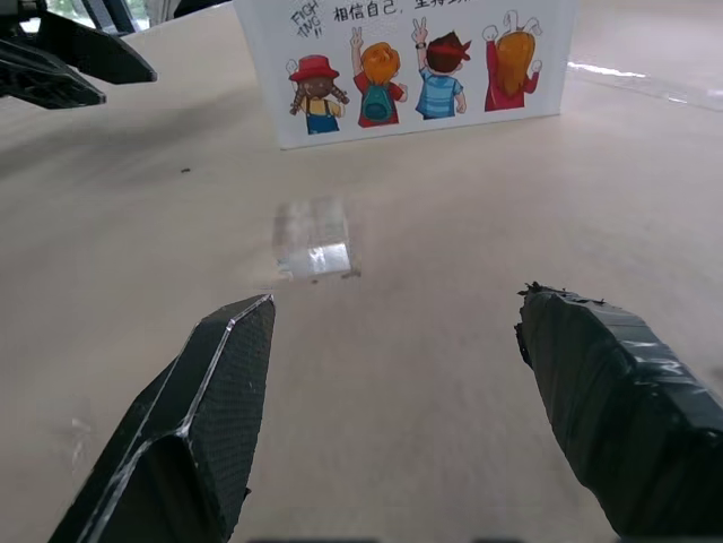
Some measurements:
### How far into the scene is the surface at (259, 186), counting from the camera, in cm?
Approximately 24.3 cm.

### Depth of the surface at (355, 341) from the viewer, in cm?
Approximately 15.9 cm.

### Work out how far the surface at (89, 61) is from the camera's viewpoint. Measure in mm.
Approximately 279 mm.

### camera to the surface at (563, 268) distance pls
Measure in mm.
Approximately 166 mm.

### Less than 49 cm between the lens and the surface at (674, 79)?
Yes.

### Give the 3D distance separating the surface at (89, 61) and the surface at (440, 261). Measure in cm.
Approximately 25.8 cm.

